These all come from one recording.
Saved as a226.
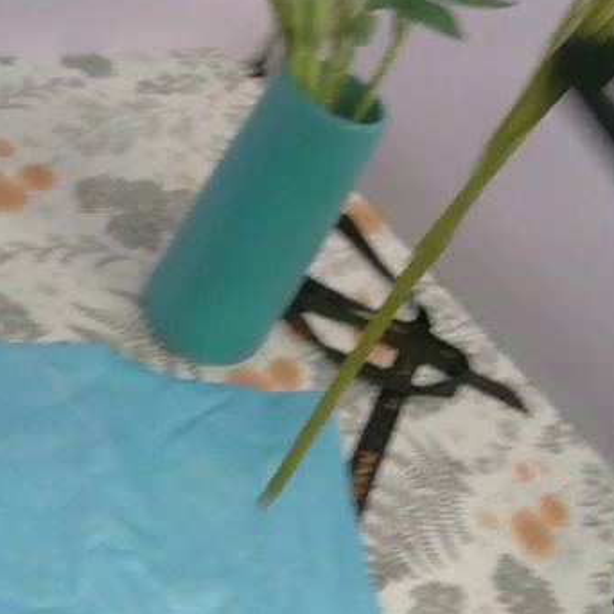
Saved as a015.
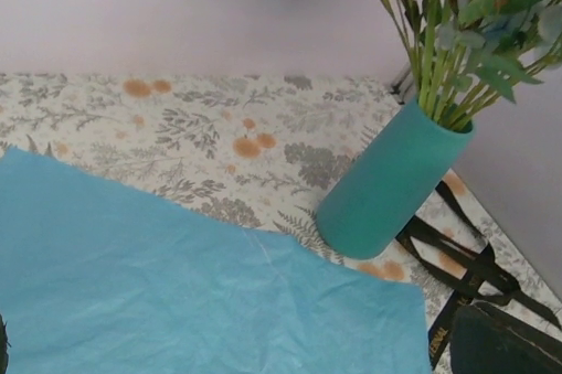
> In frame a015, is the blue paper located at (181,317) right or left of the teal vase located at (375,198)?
left
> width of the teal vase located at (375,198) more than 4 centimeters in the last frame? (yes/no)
yes
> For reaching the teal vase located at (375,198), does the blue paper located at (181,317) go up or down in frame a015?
up
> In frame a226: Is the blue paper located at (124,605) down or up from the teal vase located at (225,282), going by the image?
down
